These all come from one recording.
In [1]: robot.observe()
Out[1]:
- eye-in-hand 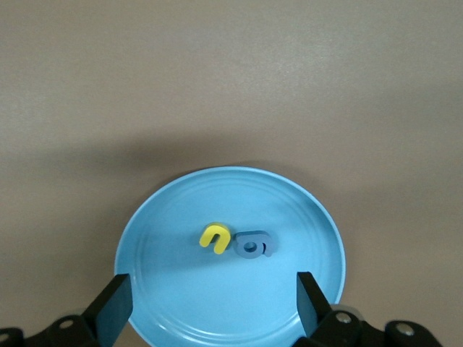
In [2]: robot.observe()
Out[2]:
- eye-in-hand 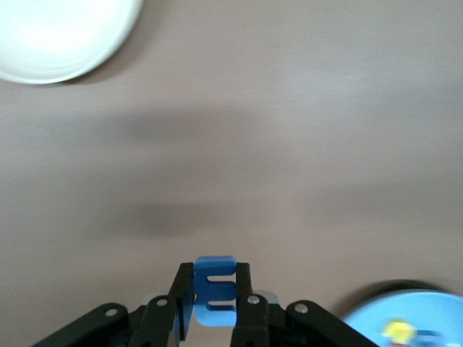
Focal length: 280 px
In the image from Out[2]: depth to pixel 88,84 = 10 inches.
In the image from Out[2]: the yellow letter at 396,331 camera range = 12 inches.
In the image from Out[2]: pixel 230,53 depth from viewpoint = 10 inches.
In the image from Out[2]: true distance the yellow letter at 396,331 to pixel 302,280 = 5 inches.
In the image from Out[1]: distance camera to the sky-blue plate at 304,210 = 10 inches.
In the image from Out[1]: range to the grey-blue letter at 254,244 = 10 inches.
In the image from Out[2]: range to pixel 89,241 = 12 inches.
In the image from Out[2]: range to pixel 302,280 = 12 inches.
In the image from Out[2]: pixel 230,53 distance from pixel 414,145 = 8 inches.
